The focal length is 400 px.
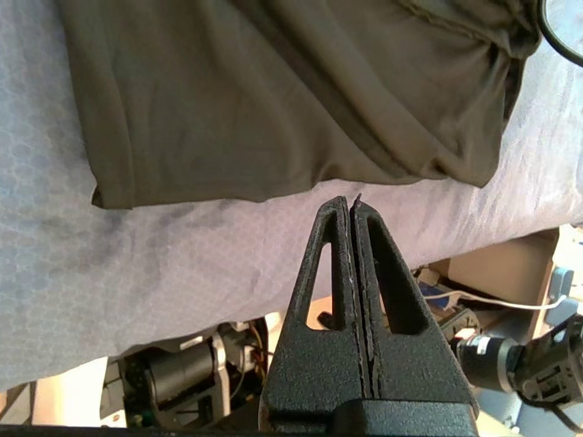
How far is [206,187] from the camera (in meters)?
0.214

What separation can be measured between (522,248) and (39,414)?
1.306 m

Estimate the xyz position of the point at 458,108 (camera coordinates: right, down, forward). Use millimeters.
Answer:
(164, -108, 382)

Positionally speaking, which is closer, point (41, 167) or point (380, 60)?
point (41, 167)

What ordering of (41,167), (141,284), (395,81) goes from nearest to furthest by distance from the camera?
(41,167)
(141,284)
(395,81)

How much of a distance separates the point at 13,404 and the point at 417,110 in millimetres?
622

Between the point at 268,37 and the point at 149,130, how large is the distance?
9.1 centimetres

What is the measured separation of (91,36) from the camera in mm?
172

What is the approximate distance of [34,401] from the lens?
1.827 feet

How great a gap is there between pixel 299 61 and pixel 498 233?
19.98 inches

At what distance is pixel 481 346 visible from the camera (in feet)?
1.958

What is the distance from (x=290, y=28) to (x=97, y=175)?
13.7 centimetres

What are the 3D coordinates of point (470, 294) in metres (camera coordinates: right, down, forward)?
(0.653, 0.279, 1.412)

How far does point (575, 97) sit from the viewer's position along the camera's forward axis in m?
0.653

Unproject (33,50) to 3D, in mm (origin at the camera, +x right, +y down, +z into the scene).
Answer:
(-109, -71, 174)

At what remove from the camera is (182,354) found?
28.26 inches

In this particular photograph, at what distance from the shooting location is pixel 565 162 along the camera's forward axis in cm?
71.4

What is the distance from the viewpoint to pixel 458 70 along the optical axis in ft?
1.219

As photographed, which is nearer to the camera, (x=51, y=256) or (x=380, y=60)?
(x=51, y=256)

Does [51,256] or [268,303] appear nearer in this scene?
[51,256]

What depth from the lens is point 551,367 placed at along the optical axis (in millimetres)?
507

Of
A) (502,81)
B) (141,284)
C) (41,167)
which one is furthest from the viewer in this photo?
(502,81)
